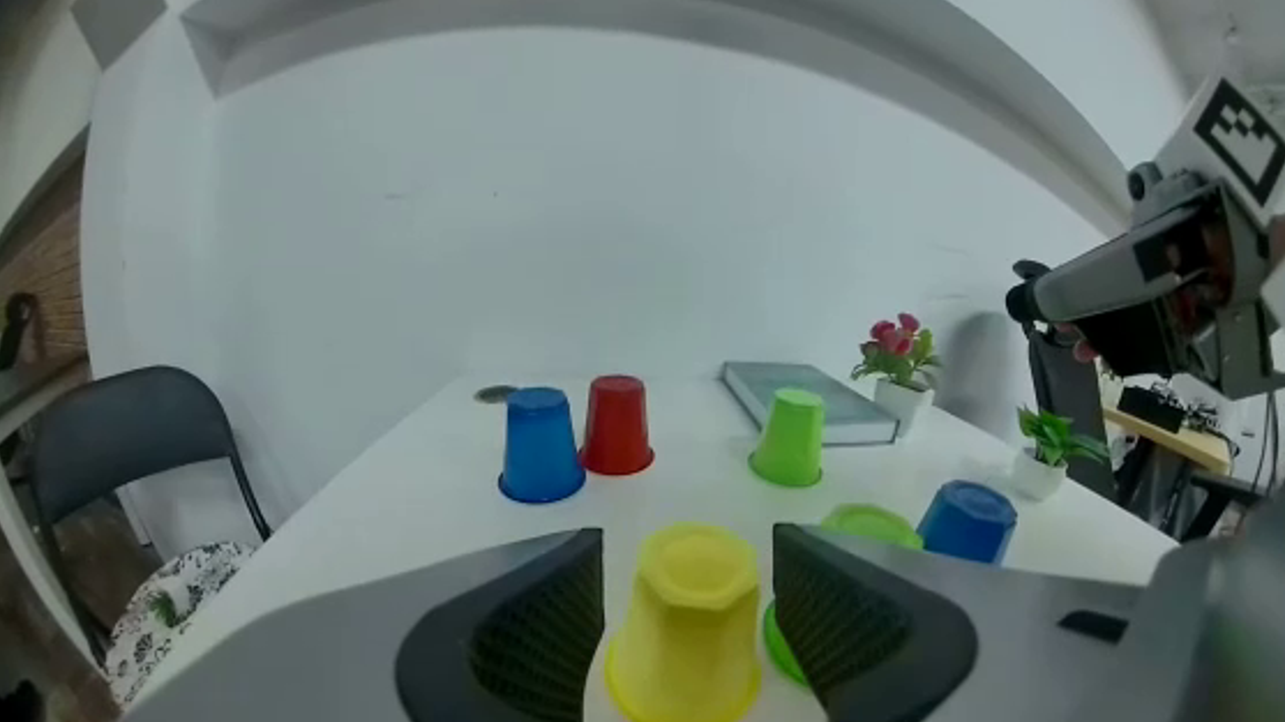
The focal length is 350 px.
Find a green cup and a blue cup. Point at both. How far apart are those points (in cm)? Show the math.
Green cup: at (787, 457), depth ≈ 30.3 cm
Blue cup: at (540, 457), depth ≈ 24.9 cm
Offset across the image ≈ 20.2 cm
Depth offset = 30.3 - 24.9 = 5.4 cm
Distance = √(offset across the image² + depth offset²) = √(20.2² + 5.4²) = 20.9 cm
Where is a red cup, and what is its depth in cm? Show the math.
Position in the image: (617, 444)
Edge pixels: (587, 425), (647, 425)
Apparent span = 647 - 587 = 60 px
True span ≈ 5.3 cm
Distance from the camera = focal length × true span / apparent span = 350 × 5.3 / 60 = 30.9 cm
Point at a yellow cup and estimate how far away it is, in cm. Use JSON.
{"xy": [679, 665], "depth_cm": 10.2}
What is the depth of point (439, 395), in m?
0.422
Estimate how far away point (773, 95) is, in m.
0.494
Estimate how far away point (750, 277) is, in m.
0.572
